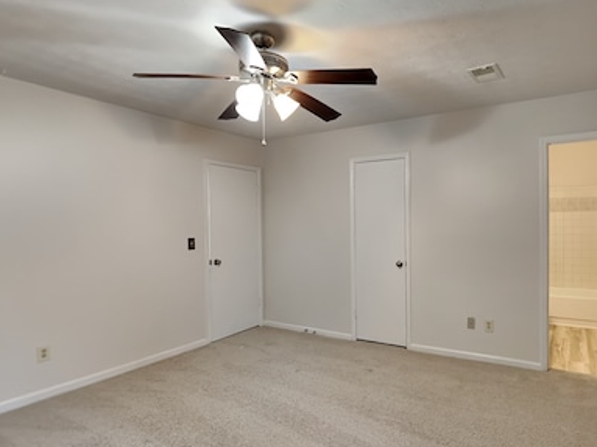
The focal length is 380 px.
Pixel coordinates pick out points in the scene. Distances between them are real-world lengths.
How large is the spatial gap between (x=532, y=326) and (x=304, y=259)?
2604mm

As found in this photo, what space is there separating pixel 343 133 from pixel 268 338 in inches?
98.8

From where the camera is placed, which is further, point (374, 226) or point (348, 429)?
point (374, 226)

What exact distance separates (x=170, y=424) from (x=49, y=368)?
4.04ft

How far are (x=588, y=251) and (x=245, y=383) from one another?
14.9 feet

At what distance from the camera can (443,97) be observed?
10.2ft

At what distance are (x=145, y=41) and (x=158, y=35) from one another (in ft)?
0.41

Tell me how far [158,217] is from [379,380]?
261cm

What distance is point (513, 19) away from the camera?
1867 mm

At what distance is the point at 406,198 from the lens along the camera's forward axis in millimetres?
3855

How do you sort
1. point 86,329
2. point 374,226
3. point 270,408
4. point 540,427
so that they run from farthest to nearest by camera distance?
point 374,226 > point 86,329 > point 270,408 > point 540,427

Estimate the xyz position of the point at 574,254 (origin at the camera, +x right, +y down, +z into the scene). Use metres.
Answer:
(3.73, 0.42, 4.59)

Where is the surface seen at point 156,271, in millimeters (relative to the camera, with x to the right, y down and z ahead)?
(-1335, 477, 3979)

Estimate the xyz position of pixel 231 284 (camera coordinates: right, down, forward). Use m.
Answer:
(-0.75, 0.73, 4.69)

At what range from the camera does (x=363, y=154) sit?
13.7 ft

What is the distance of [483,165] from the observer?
11.0ft

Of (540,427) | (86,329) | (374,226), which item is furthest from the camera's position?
(374,226)

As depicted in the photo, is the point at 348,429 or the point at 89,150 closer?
the point at 348,429

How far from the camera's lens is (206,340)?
436cm

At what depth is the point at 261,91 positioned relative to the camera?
6.97 feet

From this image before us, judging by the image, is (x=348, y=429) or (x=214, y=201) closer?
(x=348, y=429)

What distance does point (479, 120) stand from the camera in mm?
3357

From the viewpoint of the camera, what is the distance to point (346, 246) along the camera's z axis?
4346 mm
